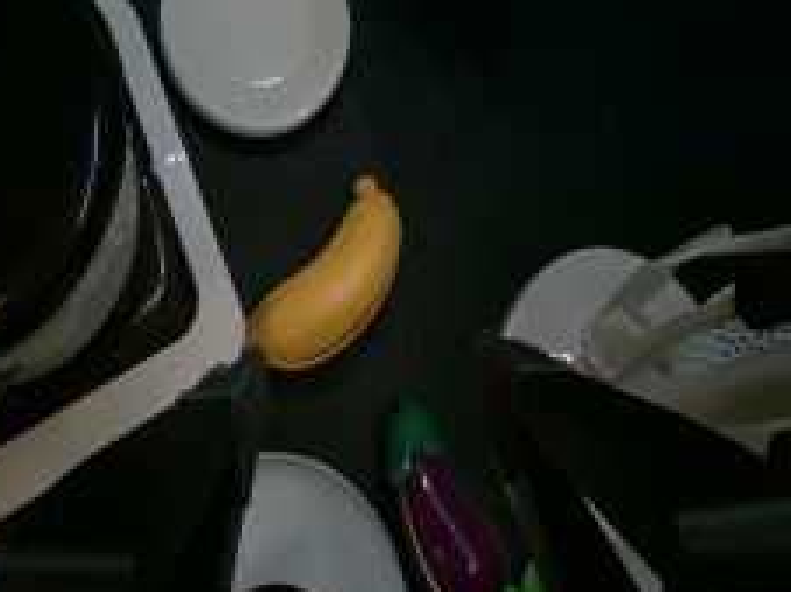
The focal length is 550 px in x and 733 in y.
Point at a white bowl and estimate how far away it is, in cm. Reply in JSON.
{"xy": [260, 19], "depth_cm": 30.1}
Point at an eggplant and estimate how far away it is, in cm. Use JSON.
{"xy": [456, 523], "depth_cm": 23.4}
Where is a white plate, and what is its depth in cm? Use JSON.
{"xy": [313, 558], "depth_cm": 24.5}
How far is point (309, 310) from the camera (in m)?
0.251
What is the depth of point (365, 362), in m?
0.278
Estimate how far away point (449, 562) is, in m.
0.231
